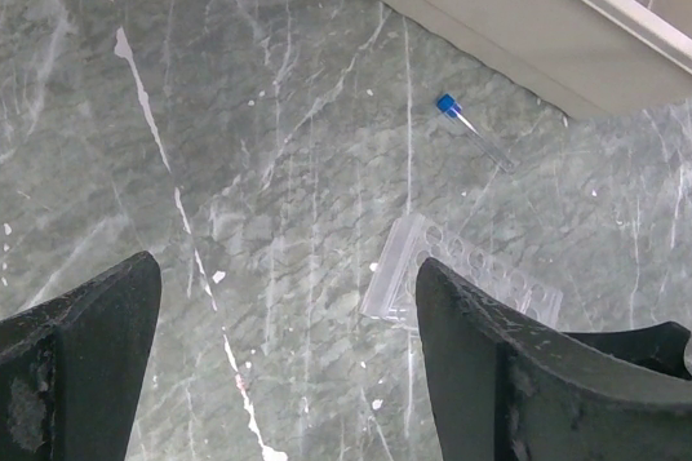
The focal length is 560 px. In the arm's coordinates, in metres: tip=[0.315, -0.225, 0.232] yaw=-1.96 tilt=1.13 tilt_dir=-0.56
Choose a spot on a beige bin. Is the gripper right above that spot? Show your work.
Beige bin: pixel (539, 22)
Going straight down, the gripper lands at: (180, 296)
Error right in the picture ~ 0.214 m
Error up in the picture ~ 0.184 m
Picture right, in the arm's axes = (cos(yaw), sin(yaw)) = (cos(-1.96), sin(-1.96)) = (-0.379, -0.925)
Picture up, in the arm's axes = (-sin(yaw), cos(yaw)) = (0.925, -0.379)
Move = error right * picture right + error up * picture up = 0.214 * (-0.379, -0.925) + 0.184 * (0.925, -0.379) = (0.089, -0.268) m
Target = tip + move = (0.315, -0.225) + (0.089, -0.268) = (0.404, -0.493) m
Distance to move = sqrt(0.089**2 + (-0.268)**2) = 0.282 m
Lined up (within 0.02 m)? 0.282 >= 0.02, so no
